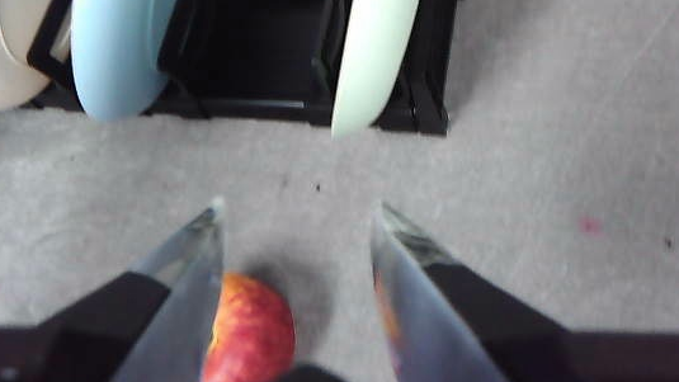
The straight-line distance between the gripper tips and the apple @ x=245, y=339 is 7in.
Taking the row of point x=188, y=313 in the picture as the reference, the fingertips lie above it.
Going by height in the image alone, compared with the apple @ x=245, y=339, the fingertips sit higher.
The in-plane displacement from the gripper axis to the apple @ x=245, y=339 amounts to 1in to the left and 6in down.
